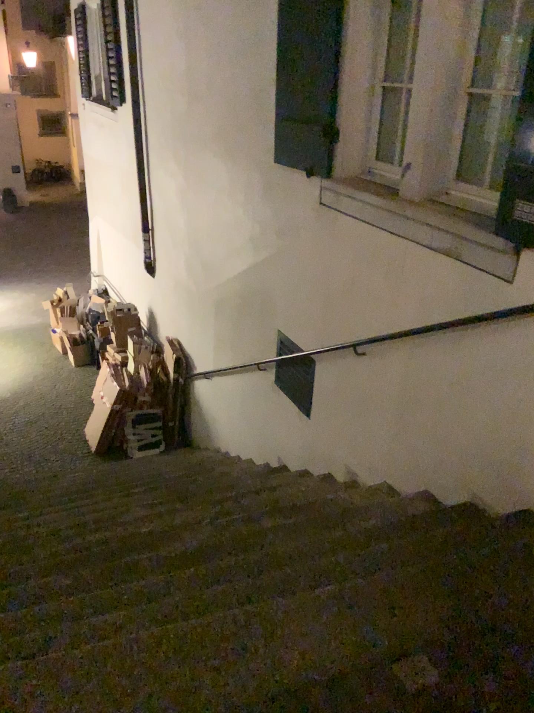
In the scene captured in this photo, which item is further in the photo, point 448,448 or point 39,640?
point 448,448

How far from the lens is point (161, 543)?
9.16 feet

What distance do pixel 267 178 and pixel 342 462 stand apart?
2093 mm

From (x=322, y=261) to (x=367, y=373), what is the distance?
0.77 metres

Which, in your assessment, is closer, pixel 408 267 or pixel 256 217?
pixel 408 267

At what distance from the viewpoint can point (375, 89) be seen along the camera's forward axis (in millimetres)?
3242

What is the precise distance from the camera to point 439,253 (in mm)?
2740

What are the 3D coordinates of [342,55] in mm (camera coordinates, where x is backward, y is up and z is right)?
(-3217, 1594, 415)

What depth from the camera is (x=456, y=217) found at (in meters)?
2.64

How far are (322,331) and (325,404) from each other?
1.63ft

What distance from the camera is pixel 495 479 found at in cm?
259

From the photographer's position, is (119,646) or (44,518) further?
(44,518)

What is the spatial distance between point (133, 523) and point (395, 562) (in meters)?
1.74

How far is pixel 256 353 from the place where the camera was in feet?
15.9

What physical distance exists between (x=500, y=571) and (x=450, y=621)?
0.31 m

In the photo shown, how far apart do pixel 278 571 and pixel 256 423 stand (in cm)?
282

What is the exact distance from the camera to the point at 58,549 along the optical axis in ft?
9.83

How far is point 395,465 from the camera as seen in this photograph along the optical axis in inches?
130

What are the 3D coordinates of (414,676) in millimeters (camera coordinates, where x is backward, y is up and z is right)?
(-1502, -834, 378)

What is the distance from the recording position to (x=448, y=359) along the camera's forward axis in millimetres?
2805

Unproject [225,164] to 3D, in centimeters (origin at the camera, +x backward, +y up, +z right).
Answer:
(-478, 149, -33)

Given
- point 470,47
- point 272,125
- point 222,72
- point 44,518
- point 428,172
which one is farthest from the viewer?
point 222,72

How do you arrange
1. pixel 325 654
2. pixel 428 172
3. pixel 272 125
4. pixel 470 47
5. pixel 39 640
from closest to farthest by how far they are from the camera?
pixel 325 654 < pixel 39 640 < pixel 470 47 < pixel 428 172 < pixel 272 125
